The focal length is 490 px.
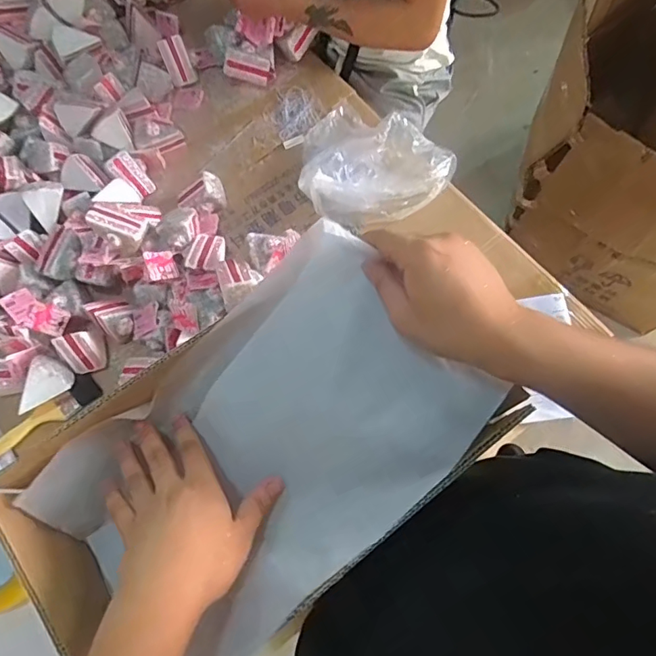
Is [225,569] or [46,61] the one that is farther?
[46,61]

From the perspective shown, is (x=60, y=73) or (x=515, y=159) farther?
(x=515, y=159)

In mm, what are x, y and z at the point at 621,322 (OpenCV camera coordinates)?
(937, -18, 1555)

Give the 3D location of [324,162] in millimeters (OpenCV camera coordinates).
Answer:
(-7, -298, 878)

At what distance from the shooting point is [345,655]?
43.2 centimetres

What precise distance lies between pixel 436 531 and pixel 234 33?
0.99 m

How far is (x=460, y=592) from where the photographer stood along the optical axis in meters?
0.44

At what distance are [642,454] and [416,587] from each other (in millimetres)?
228

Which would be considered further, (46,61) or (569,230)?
(569,230)

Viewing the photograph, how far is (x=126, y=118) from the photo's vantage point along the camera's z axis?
930mm

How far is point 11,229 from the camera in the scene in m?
0.86

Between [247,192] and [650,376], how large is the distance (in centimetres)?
78.4

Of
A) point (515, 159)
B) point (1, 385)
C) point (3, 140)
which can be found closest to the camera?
point (1, 385)

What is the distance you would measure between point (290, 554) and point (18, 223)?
2.641 feet

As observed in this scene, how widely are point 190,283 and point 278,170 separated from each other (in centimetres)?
31.6

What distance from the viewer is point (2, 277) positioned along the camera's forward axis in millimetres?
828

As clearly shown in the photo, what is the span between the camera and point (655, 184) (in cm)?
106.3

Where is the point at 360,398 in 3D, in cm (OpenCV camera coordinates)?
(2.7, 6.0, 41.2)

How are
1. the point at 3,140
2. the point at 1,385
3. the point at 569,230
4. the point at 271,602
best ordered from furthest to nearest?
the point at 569,230
the point at 3,140
the point at 1,385
the point at 271,602

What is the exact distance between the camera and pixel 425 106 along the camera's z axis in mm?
1090

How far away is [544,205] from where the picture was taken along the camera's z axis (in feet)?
4.33

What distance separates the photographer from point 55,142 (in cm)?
92.0

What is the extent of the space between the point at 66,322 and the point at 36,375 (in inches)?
3.97
